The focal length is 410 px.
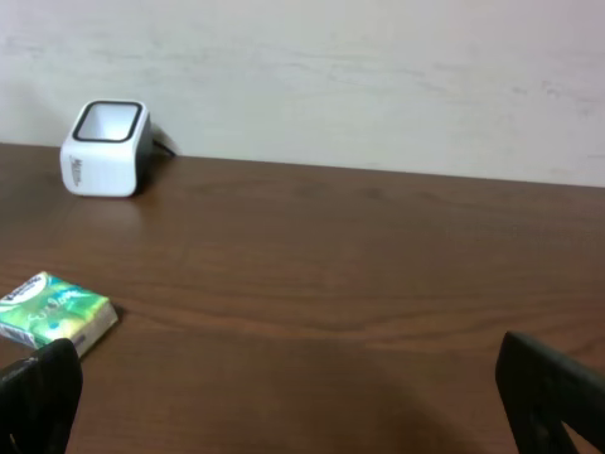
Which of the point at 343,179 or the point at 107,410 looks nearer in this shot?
the point at 107,410

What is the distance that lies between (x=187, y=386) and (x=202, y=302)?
8.4cm

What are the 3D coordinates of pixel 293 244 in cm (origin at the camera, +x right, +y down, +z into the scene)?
(-1.0, 1.8, 42.8)

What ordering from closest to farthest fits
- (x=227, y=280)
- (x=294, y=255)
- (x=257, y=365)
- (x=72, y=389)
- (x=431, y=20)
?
(x=72, y=389), (x=257, y=365), (x=227, y=280), (x=294, y=255), (x=431, y=20)

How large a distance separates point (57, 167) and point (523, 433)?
23.85 inches

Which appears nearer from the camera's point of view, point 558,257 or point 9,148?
point 558,257

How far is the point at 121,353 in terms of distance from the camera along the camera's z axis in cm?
29.0

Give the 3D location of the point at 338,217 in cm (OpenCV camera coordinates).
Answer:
(4.1, -1.1, 48.0)

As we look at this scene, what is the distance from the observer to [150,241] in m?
0.412

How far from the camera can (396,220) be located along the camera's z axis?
1.586ft

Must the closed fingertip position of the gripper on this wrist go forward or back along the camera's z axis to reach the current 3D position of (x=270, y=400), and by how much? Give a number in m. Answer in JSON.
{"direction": "forward", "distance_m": 0.174}

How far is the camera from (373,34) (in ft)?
1.653

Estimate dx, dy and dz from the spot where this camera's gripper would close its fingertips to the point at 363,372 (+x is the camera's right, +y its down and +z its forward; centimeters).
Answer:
(4.9, 7.0, 20.0)

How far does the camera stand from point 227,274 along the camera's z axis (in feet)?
1.237

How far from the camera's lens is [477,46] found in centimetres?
50.9

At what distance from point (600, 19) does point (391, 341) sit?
468mm

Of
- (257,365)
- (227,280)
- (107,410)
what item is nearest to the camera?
(107,410)

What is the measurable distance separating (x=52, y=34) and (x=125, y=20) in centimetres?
10.3

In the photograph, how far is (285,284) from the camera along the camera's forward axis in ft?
1.217

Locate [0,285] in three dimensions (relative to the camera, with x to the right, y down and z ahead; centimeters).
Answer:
(-26.3, 5.1, 34.0)

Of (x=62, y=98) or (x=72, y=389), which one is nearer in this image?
(x=72, y=389)

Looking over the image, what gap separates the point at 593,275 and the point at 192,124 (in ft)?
1.662

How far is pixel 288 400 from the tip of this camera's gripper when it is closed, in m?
0.193

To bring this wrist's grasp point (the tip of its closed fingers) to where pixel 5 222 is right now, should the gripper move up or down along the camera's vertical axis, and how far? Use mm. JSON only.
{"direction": "up", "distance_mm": 39}

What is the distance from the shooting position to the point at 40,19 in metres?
0.500

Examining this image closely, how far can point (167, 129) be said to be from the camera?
57.4 centimetres

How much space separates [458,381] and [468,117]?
0.383 meters
